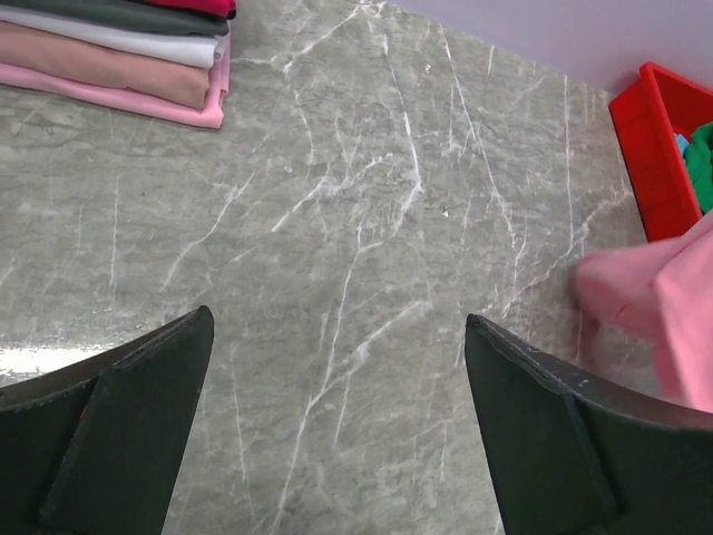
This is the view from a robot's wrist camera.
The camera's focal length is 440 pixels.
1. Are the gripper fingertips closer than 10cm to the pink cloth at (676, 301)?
no
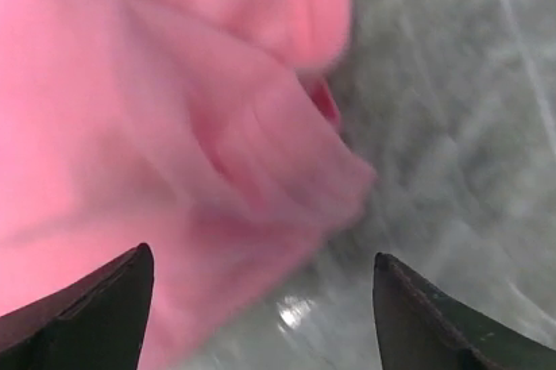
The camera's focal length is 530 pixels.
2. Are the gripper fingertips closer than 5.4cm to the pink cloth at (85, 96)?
no
